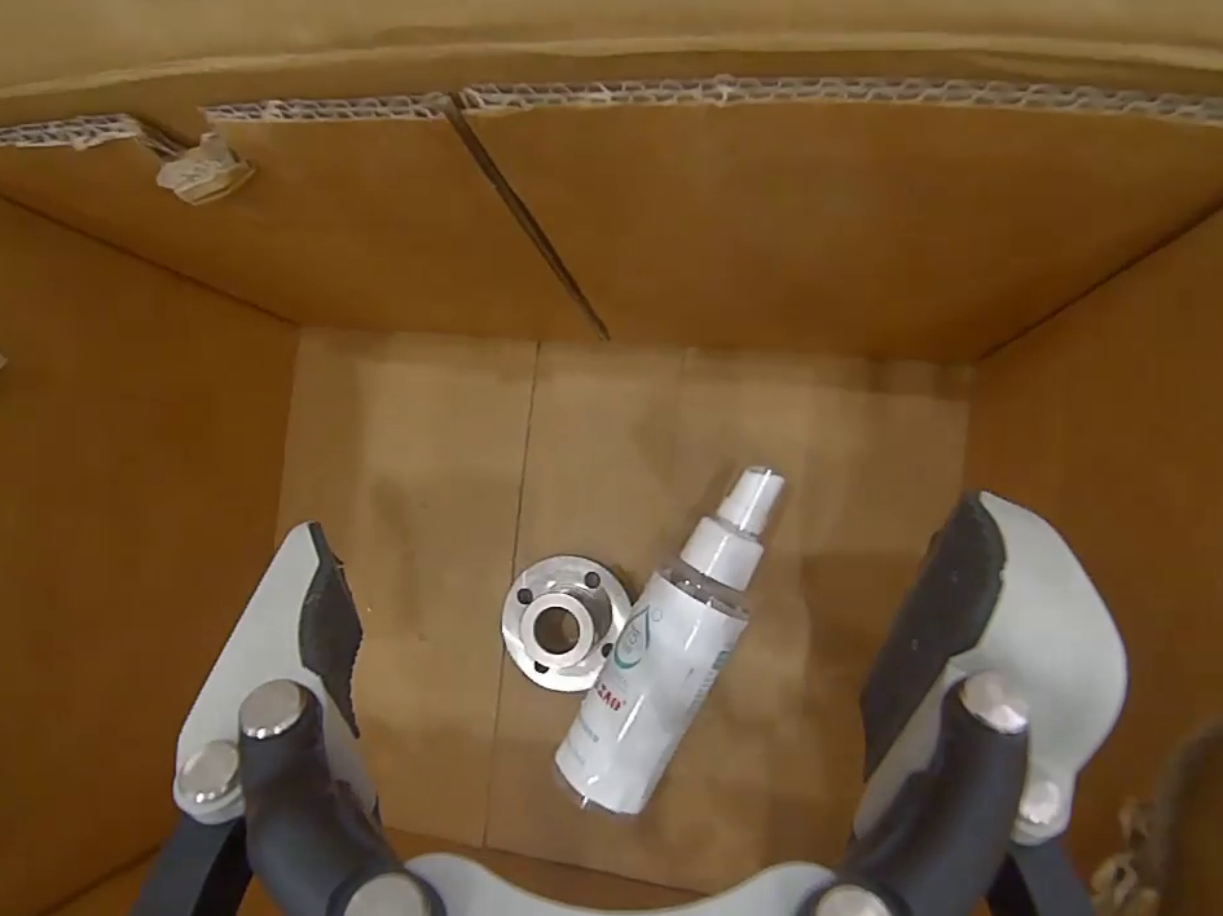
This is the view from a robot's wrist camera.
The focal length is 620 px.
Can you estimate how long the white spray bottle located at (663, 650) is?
133 mm.
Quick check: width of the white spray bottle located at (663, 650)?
37 mm.
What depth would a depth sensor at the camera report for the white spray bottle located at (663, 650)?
209 mm.
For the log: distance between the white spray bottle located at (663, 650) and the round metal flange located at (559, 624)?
58 mm.
